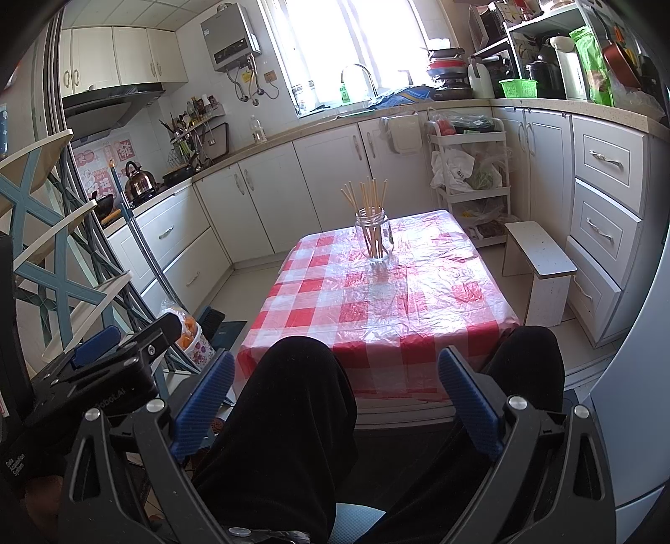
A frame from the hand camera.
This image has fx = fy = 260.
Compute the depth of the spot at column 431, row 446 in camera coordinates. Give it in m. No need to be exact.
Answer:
Around 0.55m.
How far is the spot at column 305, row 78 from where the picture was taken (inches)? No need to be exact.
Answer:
Around 58in.
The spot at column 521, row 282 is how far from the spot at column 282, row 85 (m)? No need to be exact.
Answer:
Around 1.95m.
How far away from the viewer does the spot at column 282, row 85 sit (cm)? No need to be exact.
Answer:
Around 145cm.
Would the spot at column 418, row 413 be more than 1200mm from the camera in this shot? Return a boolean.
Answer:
False
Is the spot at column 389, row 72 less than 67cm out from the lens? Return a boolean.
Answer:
False
